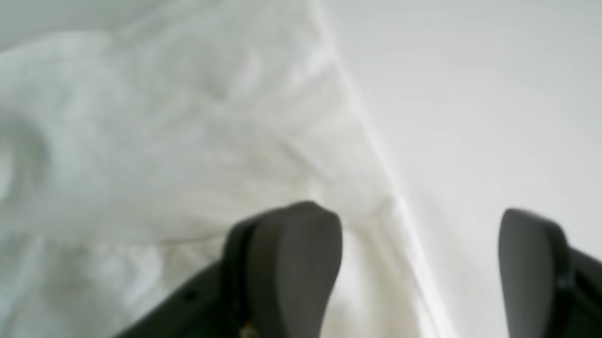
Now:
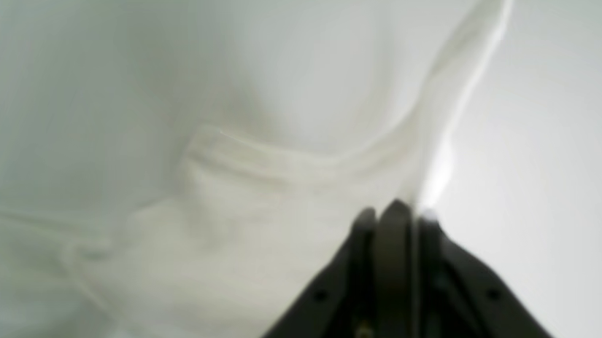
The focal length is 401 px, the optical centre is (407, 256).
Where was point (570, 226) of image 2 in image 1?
[410, 152]
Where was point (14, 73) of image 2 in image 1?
out of view
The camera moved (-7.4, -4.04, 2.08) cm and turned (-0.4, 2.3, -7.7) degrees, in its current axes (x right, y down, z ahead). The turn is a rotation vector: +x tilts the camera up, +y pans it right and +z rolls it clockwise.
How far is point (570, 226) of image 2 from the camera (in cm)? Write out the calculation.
In image 1: (410, 152)
Lens distortion: small
With the camera's turn undone = (410, 152) rotated by (0.4, -2.3, 7.7) degrees = (408, 149)
Shift in x = 408 − 570 = -162 px
Pixels from centre = 408 − 407 = 1 px
Depth = (focal length × move right − pixels from centre × move ahead) / shift = (401 × (-7.4) − 1 × 2.08) / (-162) = (-2967.4 − 2.08) / (-162) = -2969.48 / (-162) = 18.3 cm
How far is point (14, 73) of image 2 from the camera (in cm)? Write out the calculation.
In image 1: out of view, so can't triangulate
Estimated depth ≈ 18.9 cm
